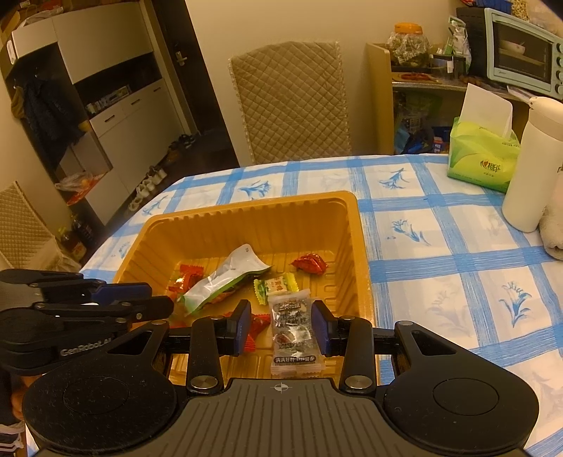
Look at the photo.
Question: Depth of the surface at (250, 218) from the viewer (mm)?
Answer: 305 mm

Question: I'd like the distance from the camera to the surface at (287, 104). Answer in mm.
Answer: 935 mm

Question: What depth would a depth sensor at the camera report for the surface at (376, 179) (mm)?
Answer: 392 mm

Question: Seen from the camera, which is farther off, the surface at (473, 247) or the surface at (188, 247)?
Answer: the surface at (188, 247)

